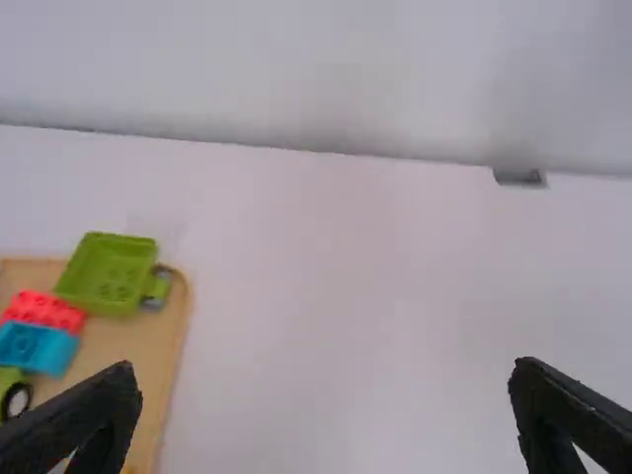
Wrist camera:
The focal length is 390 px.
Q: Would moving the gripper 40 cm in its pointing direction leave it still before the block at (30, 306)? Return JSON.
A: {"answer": false}
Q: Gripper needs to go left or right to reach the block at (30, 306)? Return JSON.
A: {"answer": "left"}
